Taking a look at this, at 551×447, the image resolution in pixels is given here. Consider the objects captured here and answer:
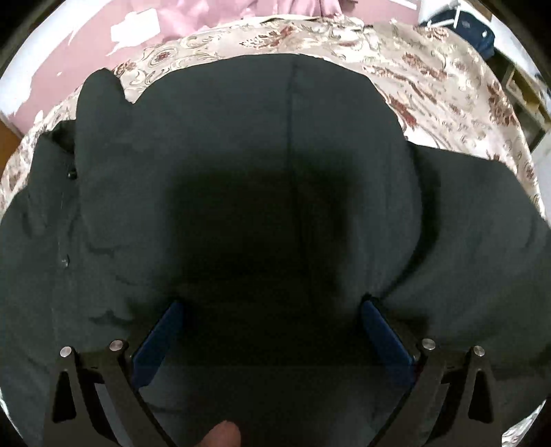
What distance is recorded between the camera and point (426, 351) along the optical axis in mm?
60

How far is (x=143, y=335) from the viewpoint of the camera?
7.2cm

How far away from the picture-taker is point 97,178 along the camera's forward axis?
0.103 metres

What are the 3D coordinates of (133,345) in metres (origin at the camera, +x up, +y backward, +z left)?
(-0.044, -0.066, 0.057)

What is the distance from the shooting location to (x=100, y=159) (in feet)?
0.347

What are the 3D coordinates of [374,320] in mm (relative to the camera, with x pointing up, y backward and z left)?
(-40, -90, -50)

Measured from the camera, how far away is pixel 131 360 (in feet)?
0.194

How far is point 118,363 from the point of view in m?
0.053

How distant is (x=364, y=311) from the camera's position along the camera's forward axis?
3.91 inches

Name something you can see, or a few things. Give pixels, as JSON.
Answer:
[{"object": "bed", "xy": [448, 79]}]

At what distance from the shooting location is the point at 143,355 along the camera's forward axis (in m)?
0.066
